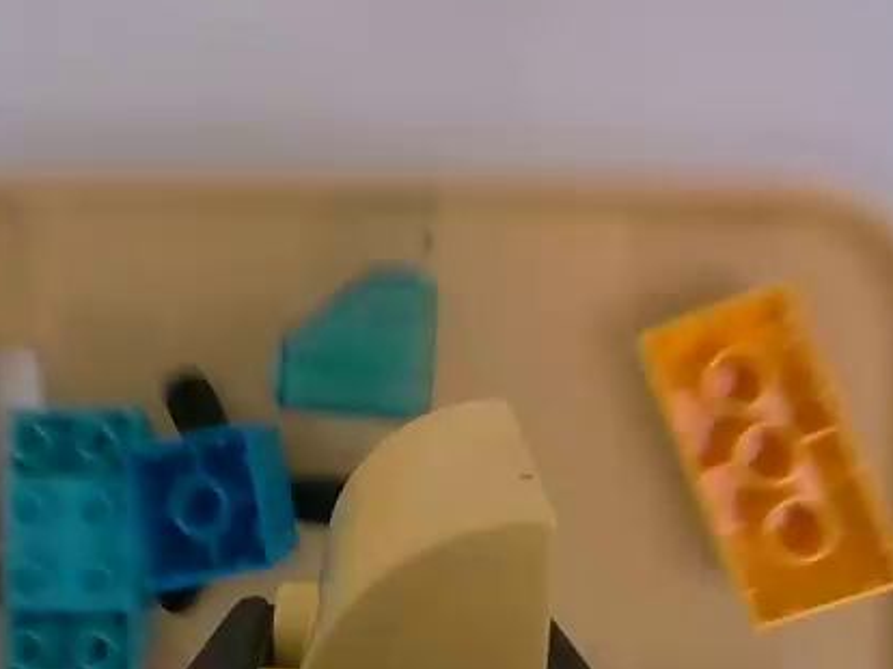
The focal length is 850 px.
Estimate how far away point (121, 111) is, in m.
0.23
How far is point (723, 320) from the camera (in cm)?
17.4
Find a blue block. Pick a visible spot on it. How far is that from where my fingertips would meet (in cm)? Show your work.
Where the fingertips would meet: pixel (391, 642), depth ≈ 9.5 cm
Blue block: pixel (212, 490), depth ≈ 19.2 cm
Forward = object depth − fingertip depth = 19.2 − 9.5 = 9.7 cm
Right of the fingertips ≈ -4.0 cm
Down from the fingertips ≈ 0.1 cm
Straight-line distance = √(forward² + right² + down²) = √(9.7² + (-4.0)² + 0.1²) = 10.5 cm
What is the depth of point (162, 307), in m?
0.22
